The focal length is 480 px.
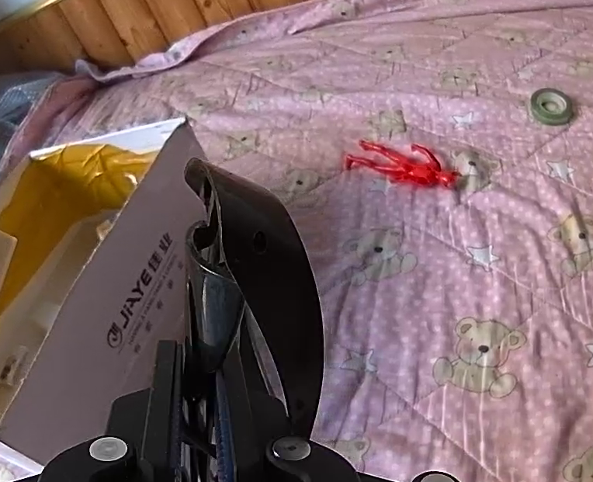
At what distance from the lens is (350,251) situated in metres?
0.41

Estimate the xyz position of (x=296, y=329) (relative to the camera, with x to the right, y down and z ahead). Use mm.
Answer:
(0, 21, 111)

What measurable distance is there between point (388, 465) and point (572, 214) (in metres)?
0.25

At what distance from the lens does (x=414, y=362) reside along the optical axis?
320 mm

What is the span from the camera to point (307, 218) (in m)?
0.45

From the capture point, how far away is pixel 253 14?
0.74 metres

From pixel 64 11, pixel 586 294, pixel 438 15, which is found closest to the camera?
pixel 586 294

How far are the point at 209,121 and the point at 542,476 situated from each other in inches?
22.33

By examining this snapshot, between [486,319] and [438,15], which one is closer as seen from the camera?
[486,319]

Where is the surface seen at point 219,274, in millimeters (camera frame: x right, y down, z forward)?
(-17, 7, 106)

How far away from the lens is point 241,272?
0.354ft

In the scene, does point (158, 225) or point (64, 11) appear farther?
point (64, 11)

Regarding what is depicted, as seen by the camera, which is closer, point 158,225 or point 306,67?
point 158,225

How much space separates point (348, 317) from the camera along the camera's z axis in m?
0.36

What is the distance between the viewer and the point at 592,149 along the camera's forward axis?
0.40 metres

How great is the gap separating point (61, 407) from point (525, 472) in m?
0.29

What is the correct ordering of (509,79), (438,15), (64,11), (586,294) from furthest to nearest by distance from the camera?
(64,11) > (438,15) > (509,79) > (586,294)

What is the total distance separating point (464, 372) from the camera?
0.995 ft

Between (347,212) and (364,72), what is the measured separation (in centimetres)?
26.0

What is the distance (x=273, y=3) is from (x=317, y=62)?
6.52 inches

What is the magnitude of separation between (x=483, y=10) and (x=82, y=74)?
2.475 feet

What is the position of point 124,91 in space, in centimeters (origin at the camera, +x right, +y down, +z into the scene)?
(-30.7, -27.7, 80.4)

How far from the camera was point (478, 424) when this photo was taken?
0.900 feet
